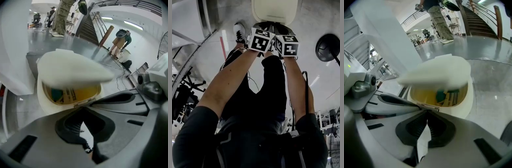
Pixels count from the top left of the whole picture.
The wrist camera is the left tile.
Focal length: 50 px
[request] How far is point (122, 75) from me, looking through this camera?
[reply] I'd say 141.7 centimetres.
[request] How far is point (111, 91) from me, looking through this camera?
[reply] I'd say 89.8 centimetres.
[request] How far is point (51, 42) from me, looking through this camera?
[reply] I'd say 46.3 centimetres.
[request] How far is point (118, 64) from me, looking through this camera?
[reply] I'd say 144.8 centimetres.
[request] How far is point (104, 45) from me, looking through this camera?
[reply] I'd say 322.6 centimetres.
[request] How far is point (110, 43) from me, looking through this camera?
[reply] I'd say 278.7 centimetres.
